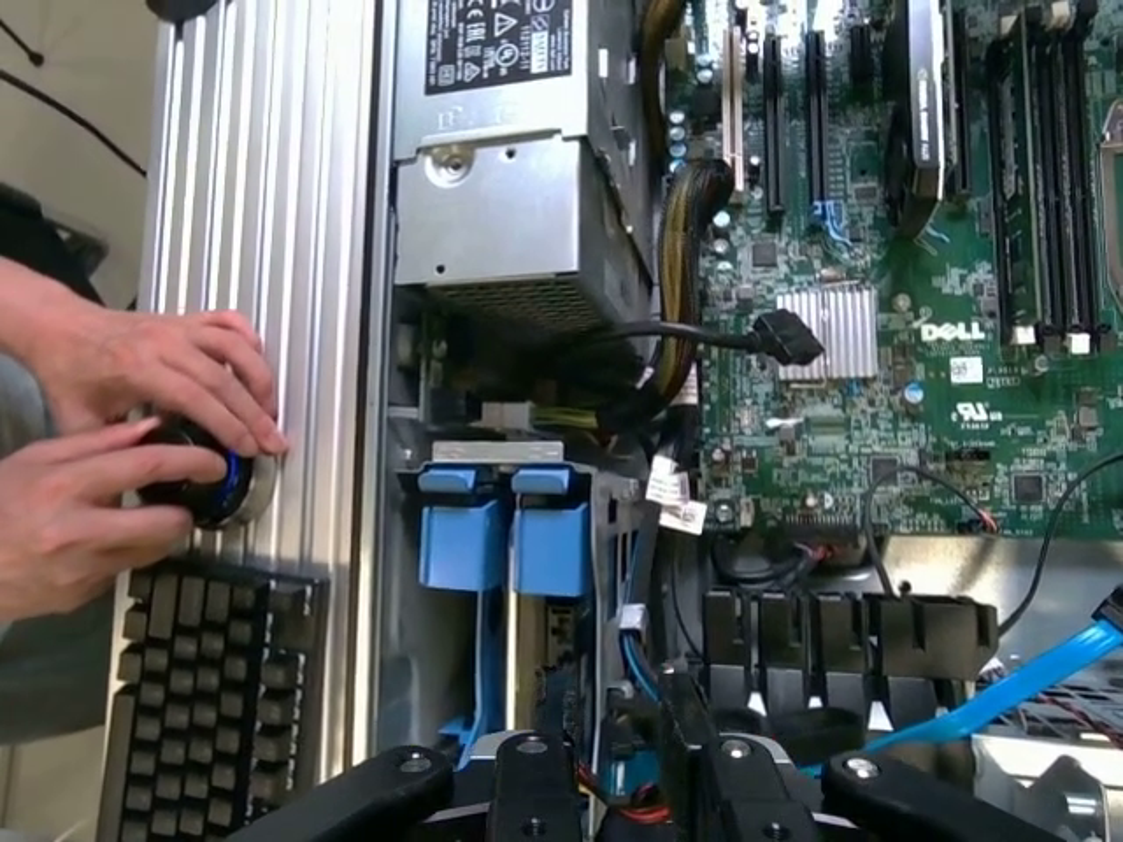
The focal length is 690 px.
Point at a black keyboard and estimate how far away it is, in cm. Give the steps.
Location: (216, 706)
Edge pixels: (114, 698), (318, 721)
Size in the image = √((318 - 114)² + (721 - 698)²) = 205 px
True size ≈ 12.3 cm
Depth = focal length × true size / size in the image = 690 × 12.3 / 205 = 41.4 cm
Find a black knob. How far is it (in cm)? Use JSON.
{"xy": [213, 504], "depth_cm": 40.0}
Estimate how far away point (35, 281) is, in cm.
37.2
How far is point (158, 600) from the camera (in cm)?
39.8
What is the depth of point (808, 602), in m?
0.255
